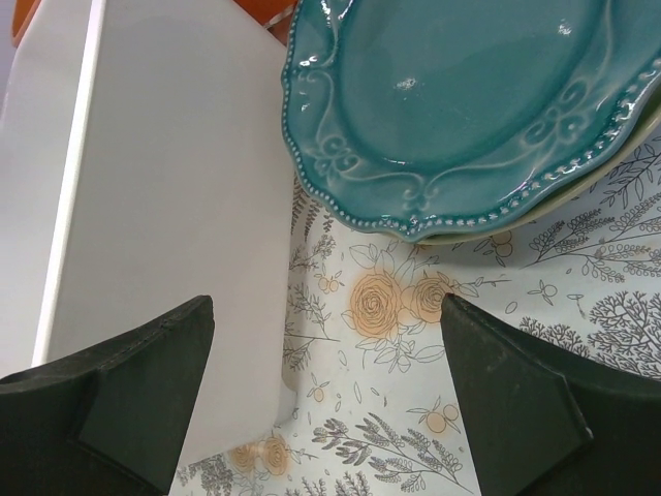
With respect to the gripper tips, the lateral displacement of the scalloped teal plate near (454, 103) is 5.7 centimeters right.
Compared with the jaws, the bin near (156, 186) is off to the left.
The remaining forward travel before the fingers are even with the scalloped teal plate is 8.8 centimeters.
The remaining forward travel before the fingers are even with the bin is 7.6 centimeters.
